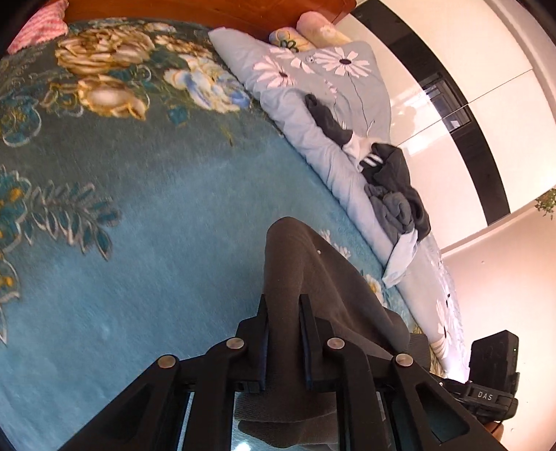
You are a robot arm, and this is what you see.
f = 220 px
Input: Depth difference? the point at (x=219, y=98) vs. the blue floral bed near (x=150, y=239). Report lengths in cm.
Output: 17.8 centimetres
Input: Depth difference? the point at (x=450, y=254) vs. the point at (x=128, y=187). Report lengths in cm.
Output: 266.3 centimetres
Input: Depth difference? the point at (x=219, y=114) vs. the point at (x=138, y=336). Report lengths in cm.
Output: 20.3 centimetres
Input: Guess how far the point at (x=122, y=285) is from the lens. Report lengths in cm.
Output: 13.9 centimetres
